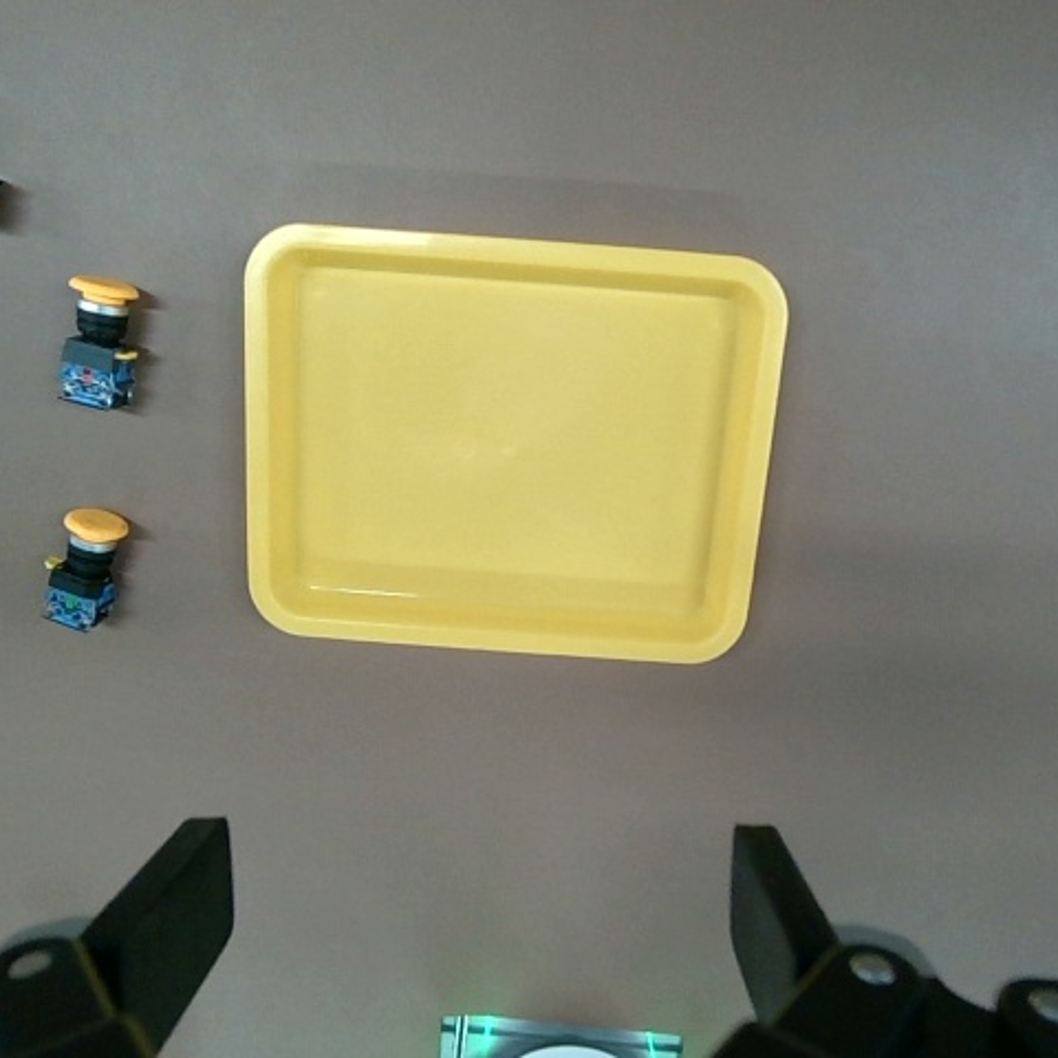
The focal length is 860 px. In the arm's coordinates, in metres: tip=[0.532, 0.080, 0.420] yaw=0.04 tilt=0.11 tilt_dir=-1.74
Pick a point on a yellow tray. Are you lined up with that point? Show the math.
Yellow tray: pixel (510, 435)
Spot straight below the gripper: (539, 484)
Gap right in the image ≈ -0.018 m
Gap up in the image ≈ 0.033 m
Image right, in the arm's axes = (cos(yaw), sin(yaw)) = (cos(0.04), sin(0.04)) = (0.999, 0.040)
Image up, in the arm's axes = (-sin(yaw), cos(yaw)) = (-0.040, 0.999)
Move = gap right × image right + gap up × image up = -0.018 × (0.999, 0.040) + 0.033 × (-0.040, 0.999) = (-0.019, 0.032) m
New position = tip + move = (0.532, 0.080) + (-0.019, 0.032) = (0.513, 0.112) m
Length of the move = √((-0.019)² + 0.032²) = 0.037 m
Lined up (within 0.02 m)? 0.037 ≥ 0.02, so no
